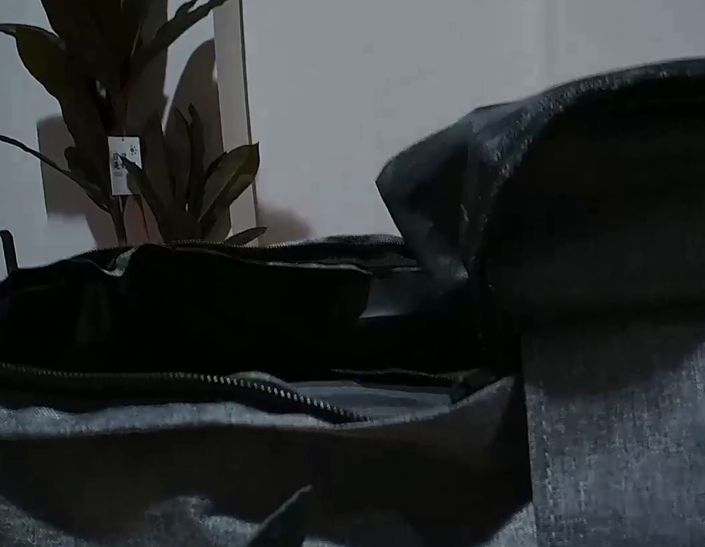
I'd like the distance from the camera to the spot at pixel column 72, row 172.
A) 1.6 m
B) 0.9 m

A)

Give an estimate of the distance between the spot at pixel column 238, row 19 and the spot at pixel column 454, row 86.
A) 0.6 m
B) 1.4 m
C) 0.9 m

A)

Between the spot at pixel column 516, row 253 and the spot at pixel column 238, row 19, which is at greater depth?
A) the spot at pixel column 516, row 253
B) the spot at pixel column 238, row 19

B)

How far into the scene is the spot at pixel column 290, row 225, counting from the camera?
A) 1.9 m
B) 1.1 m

A)

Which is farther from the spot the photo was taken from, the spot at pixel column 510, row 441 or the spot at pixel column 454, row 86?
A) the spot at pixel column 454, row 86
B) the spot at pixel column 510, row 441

A)

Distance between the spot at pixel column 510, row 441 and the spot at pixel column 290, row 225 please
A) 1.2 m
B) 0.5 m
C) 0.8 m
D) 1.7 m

D)

